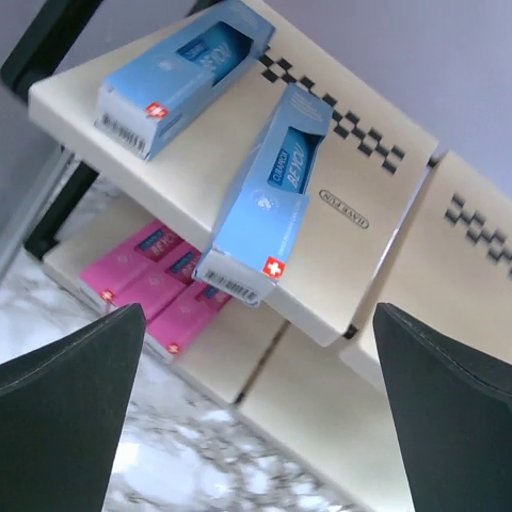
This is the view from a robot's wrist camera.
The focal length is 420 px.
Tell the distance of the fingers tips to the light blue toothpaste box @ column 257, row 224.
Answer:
~2.9 inches
